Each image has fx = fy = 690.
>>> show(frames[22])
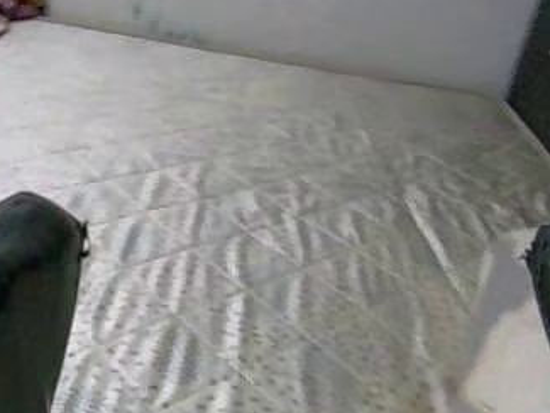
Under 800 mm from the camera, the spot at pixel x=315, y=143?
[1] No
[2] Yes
[1] No

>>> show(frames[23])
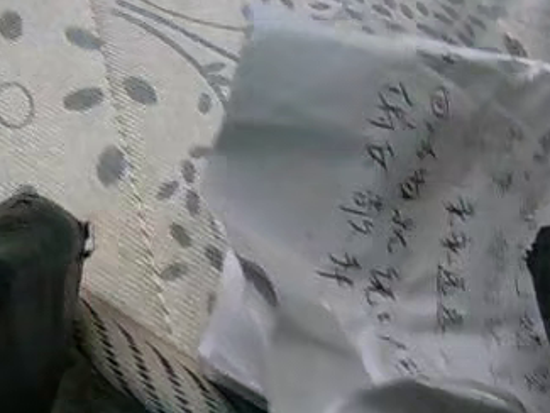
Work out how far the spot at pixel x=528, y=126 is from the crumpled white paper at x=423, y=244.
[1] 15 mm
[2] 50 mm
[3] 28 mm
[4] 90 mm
[3] 28 mm

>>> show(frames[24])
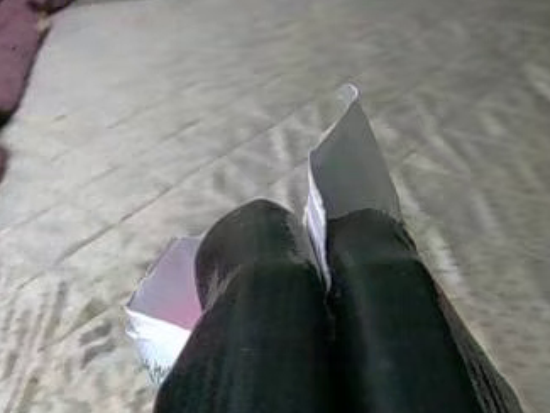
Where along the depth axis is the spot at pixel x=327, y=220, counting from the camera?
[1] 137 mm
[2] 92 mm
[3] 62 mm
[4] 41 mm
[2] 92 mm

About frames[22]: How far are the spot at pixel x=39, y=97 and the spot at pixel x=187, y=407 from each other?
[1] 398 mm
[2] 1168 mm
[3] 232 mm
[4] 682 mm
[4] 682 mm

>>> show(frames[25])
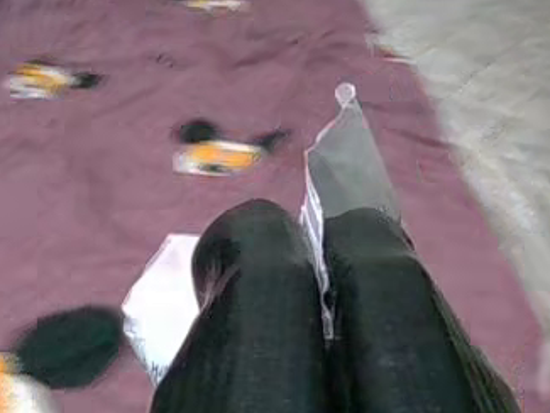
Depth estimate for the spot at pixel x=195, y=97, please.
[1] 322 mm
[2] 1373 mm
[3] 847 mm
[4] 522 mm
[3] 847 mm

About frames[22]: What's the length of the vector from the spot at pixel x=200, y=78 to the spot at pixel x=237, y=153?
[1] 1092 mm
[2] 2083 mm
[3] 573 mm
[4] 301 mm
[4] 301 mm

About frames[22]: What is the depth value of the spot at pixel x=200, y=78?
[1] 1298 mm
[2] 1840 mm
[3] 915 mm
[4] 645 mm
[1] 1298 mm

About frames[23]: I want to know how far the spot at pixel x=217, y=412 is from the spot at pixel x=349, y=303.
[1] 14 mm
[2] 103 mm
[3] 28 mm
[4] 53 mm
[3] 28 mm

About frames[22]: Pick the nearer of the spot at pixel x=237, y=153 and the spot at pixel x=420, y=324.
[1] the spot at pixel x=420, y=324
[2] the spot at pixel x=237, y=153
[1] the spot at pixel x=420, y=324

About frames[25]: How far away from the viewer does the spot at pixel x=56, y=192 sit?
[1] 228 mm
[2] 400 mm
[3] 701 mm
[3] 701 mm

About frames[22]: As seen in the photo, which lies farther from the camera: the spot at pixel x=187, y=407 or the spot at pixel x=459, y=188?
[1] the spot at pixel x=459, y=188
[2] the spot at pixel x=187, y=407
[1] the spot at pixel x=459, y=188

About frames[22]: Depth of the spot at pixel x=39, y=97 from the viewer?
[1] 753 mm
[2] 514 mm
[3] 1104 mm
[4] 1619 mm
[3] 1104 mm

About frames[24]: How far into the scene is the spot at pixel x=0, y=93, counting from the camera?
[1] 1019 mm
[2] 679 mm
[1] 1019 mm

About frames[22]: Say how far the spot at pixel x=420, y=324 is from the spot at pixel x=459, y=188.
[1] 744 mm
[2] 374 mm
[2] 374 mm

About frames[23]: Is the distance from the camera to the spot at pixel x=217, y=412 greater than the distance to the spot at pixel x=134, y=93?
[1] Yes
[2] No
[2] No

